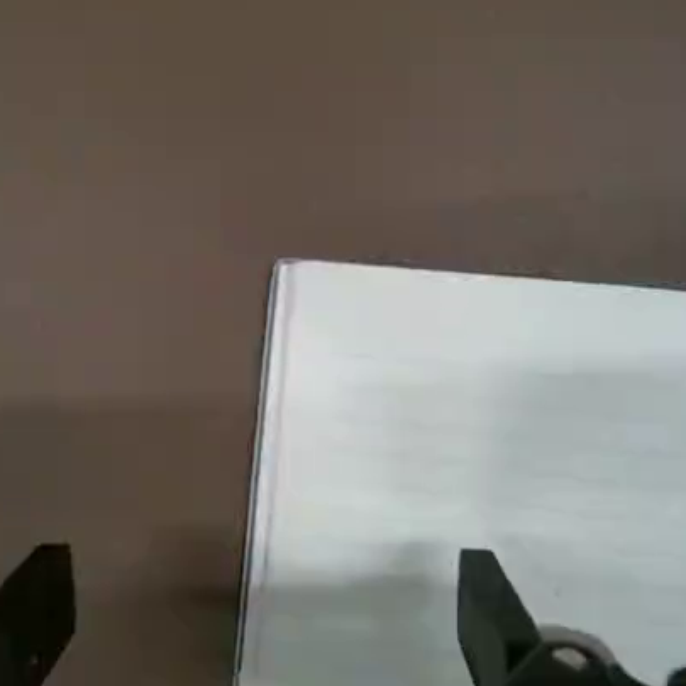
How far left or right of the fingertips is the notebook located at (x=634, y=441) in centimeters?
right by 9.0

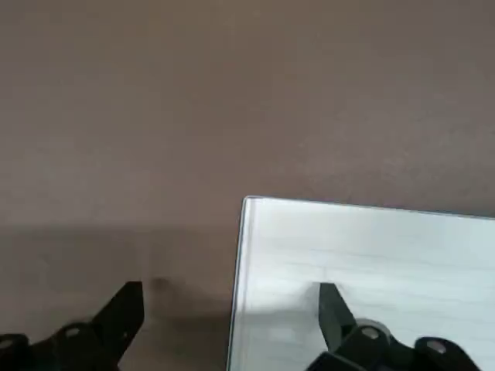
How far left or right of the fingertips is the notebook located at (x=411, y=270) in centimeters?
right by 8.9

